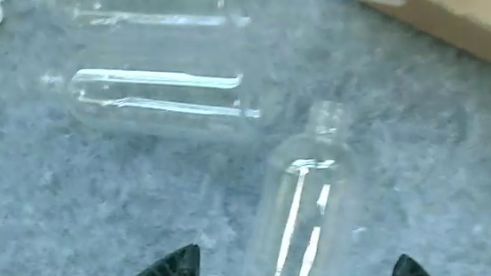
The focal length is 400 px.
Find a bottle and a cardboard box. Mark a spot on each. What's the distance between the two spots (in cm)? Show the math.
Bottle: pixel (295, 258), depth ≈ 19.9 cm
Cardboard box: pixel (466, 16), depth ≈ 13.6 cm
Gap across the image ≈ 10.6 cm
Depth gap = 19.9 - 13.6 = 6.3 cm
Distance = sqrt(gap across the image^2 + depth gap^2) = sqrt(10.6^2 + 6.3^2) = 12.3 cm
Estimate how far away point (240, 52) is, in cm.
20.3
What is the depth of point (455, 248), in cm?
17.7
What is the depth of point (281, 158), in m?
0.199
